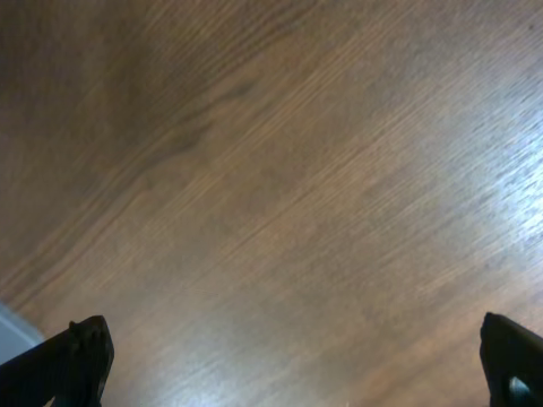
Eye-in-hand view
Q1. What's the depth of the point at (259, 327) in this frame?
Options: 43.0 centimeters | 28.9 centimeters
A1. 28.9 centimeters

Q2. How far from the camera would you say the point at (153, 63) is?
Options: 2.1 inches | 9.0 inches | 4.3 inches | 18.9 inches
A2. 9.0 inches

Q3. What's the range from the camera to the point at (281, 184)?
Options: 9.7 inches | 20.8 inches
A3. 9.7 inches

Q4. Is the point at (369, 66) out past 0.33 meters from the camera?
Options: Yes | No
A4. No

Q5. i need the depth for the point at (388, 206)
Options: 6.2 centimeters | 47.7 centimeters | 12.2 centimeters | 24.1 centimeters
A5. 24.1 centimeters

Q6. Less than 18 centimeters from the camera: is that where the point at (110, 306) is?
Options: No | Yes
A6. No

